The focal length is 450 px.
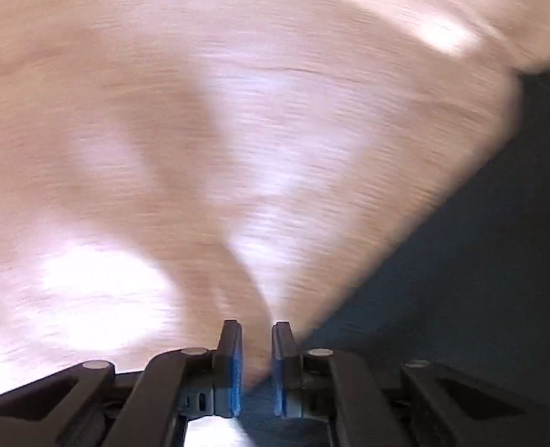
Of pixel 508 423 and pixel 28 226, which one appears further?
pixel 28 226

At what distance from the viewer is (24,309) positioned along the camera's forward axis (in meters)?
0.158

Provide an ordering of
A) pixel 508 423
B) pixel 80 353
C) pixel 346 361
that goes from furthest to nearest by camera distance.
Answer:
pixel 80 353 > pixel 346 361 > pixel 508 423

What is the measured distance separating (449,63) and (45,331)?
0.212 meters

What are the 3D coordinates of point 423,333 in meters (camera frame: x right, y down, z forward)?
(0.056, 0.041, 0.161)

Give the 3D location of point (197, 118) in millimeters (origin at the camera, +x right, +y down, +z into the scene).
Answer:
(-31, -43, 178)

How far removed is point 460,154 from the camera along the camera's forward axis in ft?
0.593

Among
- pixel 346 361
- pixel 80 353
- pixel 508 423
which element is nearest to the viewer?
pixel 508 423

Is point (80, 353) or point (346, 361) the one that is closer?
point (346, 361)

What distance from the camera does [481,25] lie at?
0.656 feet

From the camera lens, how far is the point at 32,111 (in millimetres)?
175

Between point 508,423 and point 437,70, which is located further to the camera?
point 437,70

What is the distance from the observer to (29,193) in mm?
166

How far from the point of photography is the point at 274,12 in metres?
0.193

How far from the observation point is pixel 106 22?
188 mm

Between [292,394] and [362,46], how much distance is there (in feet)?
0.509

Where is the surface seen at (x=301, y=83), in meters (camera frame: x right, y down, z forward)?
(0.011, -0.059, 0.182)

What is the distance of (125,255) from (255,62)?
9.6 centimetres

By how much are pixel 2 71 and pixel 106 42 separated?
0.186ft

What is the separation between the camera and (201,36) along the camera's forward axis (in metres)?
0.187

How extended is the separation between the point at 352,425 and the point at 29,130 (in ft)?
0.573

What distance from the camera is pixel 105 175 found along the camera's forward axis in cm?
17.0

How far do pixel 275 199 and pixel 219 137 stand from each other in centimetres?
3.4
